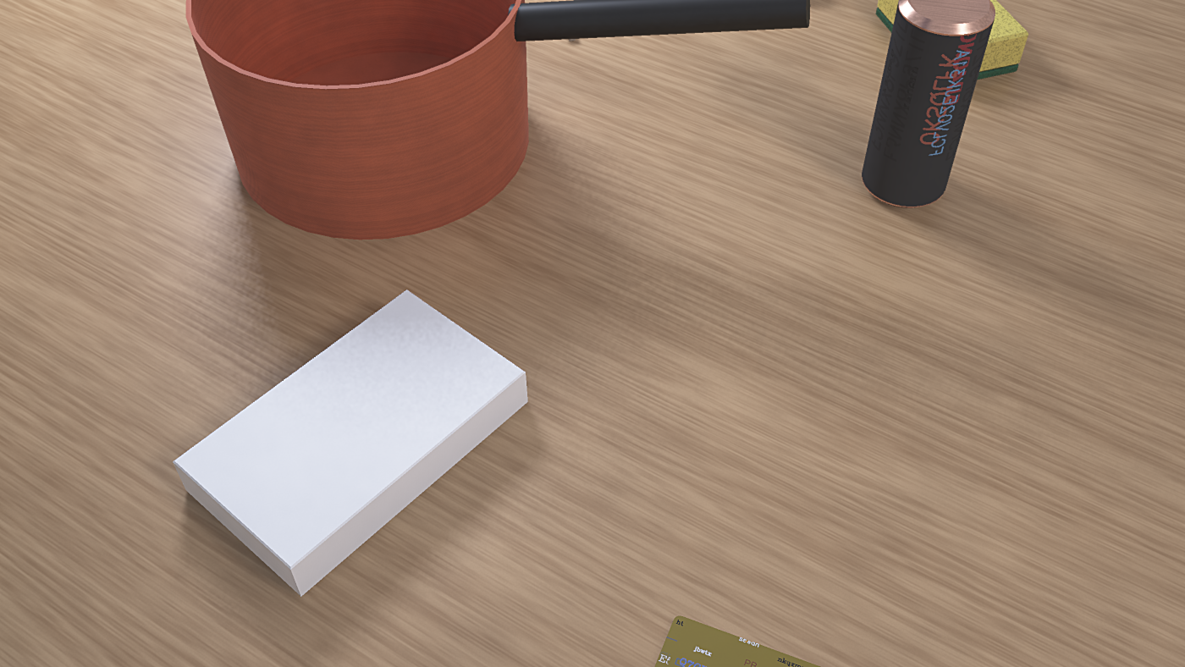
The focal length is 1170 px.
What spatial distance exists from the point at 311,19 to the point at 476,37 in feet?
0.37

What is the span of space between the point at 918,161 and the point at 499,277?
0.26m

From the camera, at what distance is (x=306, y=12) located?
0.80m

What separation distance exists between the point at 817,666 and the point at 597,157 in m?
0.37

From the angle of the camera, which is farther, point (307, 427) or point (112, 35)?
point (112, 35)

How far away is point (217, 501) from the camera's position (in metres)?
0.56

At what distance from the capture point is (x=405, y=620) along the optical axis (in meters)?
0.55

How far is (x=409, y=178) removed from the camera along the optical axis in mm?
688

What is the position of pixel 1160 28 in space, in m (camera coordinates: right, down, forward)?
(0.419, -0.225, 0.863)

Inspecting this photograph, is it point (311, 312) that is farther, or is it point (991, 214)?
point (991, 214)

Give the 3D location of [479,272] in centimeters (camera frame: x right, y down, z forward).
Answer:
(-6.8, -3.6, 70.0)

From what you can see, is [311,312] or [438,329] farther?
[311,312]

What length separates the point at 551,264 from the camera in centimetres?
70.4

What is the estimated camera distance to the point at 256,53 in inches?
30.84

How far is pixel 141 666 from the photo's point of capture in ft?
1.75

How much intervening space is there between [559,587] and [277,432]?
162 mm

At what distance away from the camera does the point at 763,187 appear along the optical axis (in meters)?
0.75
